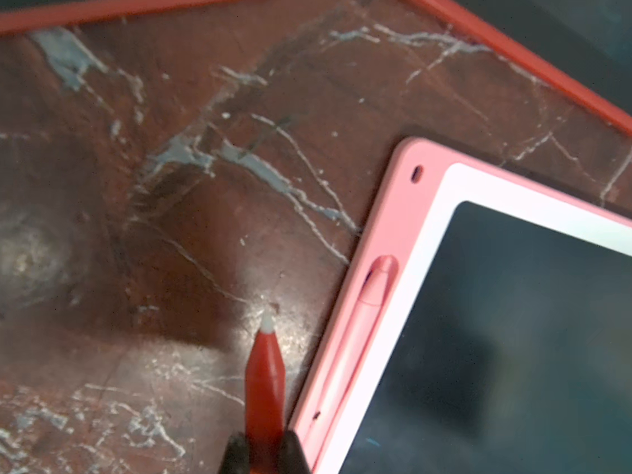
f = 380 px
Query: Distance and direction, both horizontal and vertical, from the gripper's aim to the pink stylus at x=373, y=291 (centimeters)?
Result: right 3.4, up 2.1
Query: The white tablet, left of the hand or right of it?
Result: right
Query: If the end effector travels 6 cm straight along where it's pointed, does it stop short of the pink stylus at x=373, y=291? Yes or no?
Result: no
